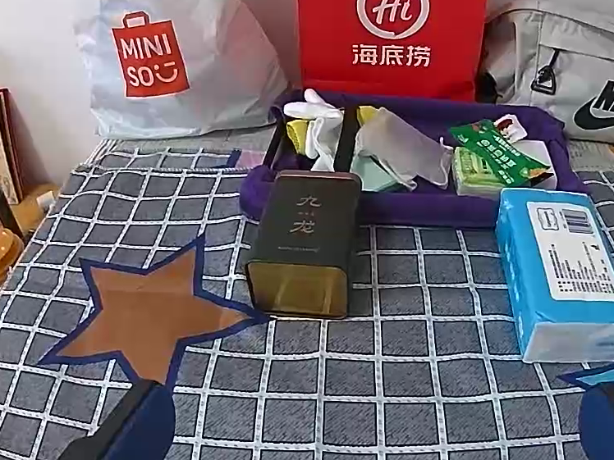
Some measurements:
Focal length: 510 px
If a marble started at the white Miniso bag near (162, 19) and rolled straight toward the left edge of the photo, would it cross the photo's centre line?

no

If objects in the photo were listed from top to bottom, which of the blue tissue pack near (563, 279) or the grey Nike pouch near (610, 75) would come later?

the blue tissue pack

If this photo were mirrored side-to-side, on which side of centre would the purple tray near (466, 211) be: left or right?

left

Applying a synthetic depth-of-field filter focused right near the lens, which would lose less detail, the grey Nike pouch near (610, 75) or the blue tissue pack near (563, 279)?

the blue tissue pack

